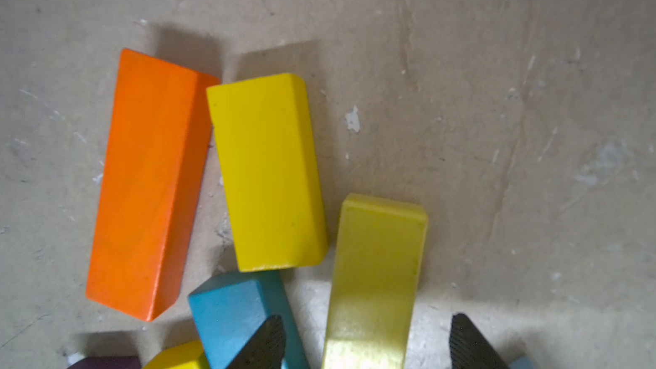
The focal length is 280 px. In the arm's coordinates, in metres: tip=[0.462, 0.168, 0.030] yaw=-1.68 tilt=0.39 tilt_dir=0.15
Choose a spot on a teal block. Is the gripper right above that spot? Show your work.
Teal block: at (234, 312)
Going straight down, the gripper lands at: (366, 325)
Offset right in the image: about -0.048 m
Offset up in the image: about 0.003 m
Image right, in the arm's axes = (cos(yaw), sin(yaw)) = (cos(-1.68), sin(-1.68)) = (-0.109, -0.994)
Image up, in the arm's axes = (-sin(yaw), cos(yaw)) = (0.994, -0.109)
Move = offset right * image right + offset up * image up = -0.048 * (-0.109, -0.994) + 0.003 * (0.994, -0.109) = (0.008, 0.047) m
Goal = tip + move = (0.462, 0.168) + (0.008, 0.047) = (0.470, 0.215) m
Distance to move = sqrt(0.008^2 + 0.047^2) = 0.048 m
Lined up (within 0.02 m)? 0.048 >= 0.02, so no
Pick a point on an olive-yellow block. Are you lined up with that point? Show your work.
Olive-yellow block: at (377, 260)
Going straight down, the gripper lands at: (366, 325)
Offset right in the image: about 0.004 m
Offset up in the image: about 0.023 m
Image right, in the arm's axes = (cos(yaw), sin(yaw)) = (cos(-1.68), sin(-1.68)) = (-0.109, -0.994)
Image up, in the arm's axes = (-sin(yaw), cos(yaw)) = (0.994, -0.109)
Move = offset right * image right + offset up * image up = 0.004 * (-0.109, -0.994) + 0.023 * (0.994, -0.109) = (0.022, -0.006) m
Goal = tip + move = (0.462, 0.168) + (0.022, -0.006) = (0.484, 0.162) m
Distance to move = sqrt(0.022^2 + (-0.006)^2) = 0.023 m
Lined up (within 0.02 m)? 0.023 >= 0.02, so no
